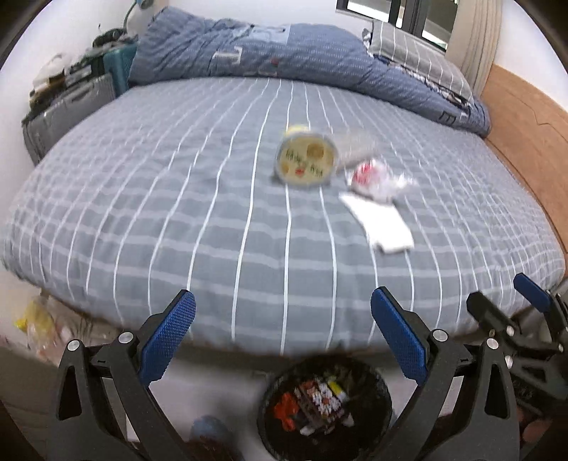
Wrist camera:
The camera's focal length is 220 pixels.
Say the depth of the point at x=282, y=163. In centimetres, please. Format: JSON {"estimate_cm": 27.4}
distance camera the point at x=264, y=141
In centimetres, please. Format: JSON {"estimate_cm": 36.3}
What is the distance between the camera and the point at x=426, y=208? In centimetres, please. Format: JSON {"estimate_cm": 30.5}
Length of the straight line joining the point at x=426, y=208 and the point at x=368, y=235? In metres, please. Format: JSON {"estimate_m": 0.154}
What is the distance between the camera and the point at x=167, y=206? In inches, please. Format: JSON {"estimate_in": 9.5}
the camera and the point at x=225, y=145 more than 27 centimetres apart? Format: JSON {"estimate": true}
